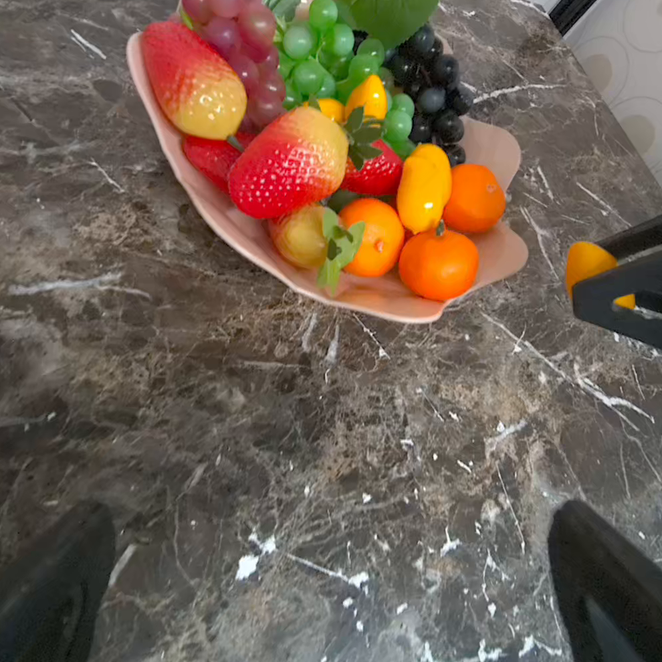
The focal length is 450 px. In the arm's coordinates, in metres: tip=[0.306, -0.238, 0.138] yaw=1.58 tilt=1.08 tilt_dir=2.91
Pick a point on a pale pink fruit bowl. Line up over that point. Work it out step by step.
Pale pink fruit bowl: at (507, 263)
Spot straight below the gripper: (201, 554)
Error right in the image ≈ 0.143 m
Error up in the image ≈ 0.136 m
Image right, in the arm's axes = (cos(yaw), sin(yaw)) = (cos(1.58), sin(1.58)) = (-0.009, 1.000)
Image up, in the arm's axes = (-sin(yaw), cos(yaw)) = (-1.000, -0.009)
Move = error right × image right + error up × image up = 0.143 × (-0.009, 1.000) + 0.136 × (-1.000, -0.009) = (-0.137, 0.142) m
New position = tip + move = (0.306, -0.238) + (-0.137, 0.142) = (0.169, -0.096) m
Length of the move = √((-0.137)² + 0.142²) = 0.197 m
Already lined up (within 0.02 m)? 0.197 ≥ 0.02, so no
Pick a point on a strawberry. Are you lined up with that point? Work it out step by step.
Strawberry: at (199, 93)
Spot straight below the gripper: (201, 554)
Error right in the image ≈ -0.040 m
Error up in the image ≈ 0.163 m
Image right, in the arm's axes = (cos(yaw), sin(yaw)) = (cos(1.58), sin(1.58)) = (-0.009, 1.000)
Image up, in the arm's axes = (-sin(yaw), cos(yaw)) = (-1.000, -0.009)
Move = error right × image right + error up × image up = -0.040 × (-0.009, 1.000) + 0.163 × (-1.000, -0.009) = (-0.163, -0.041) m
New position = tip + move = (0.306, -0.238) + (-0.163, -0.041) = (0.143, -0.279) m
Length of the move = √((-0.163)² + (-0.041)²) = 0.168 m
Lined up (within 0.02 m)? 0.168 ≥ 0.02, so no
